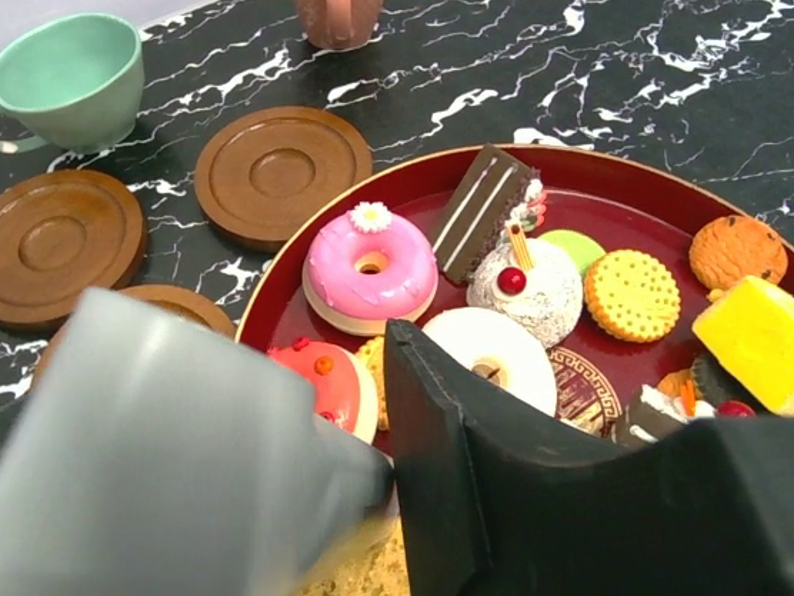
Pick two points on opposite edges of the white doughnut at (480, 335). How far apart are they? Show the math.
Actual span ≈ 5.8 cm
Edge pixels: (439, 315), (555, 382)
Span in the image = √((555 - 439)² + (382 - 315)²) = 134 px
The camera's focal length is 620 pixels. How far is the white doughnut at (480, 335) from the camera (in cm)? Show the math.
Depth = focal length · actual span / span in the image = 620 · 5.8 / 134 = 26.8 cm
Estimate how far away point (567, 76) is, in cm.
42.5
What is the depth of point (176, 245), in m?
0.367
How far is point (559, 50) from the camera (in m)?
0.440
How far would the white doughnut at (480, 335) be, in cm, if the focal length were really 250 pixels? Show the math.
Depth = focal length · actual span / span in the image = 250 · 5.8 / 134 = 10.8 cm
